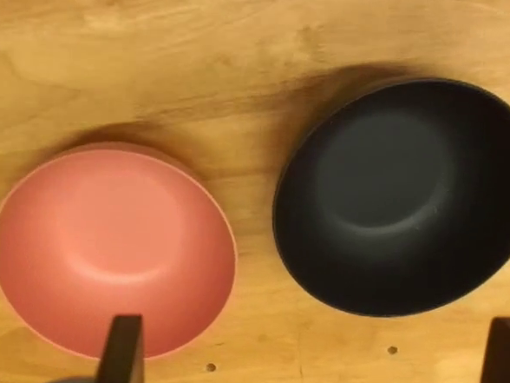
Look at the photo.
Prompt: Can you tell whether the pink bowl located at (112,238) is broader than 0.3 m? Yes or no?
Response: no

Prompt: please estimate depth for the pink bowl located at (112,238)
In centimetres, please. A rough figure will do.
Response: 50 cm or so.

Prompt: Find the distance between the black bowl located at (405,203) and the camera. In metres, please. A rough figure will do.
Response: I'd estimate 0.48 m.

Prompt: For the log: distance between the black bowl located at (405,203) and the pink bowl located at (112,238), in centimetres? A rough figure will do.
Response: Roughly 23 cm in a straight line.

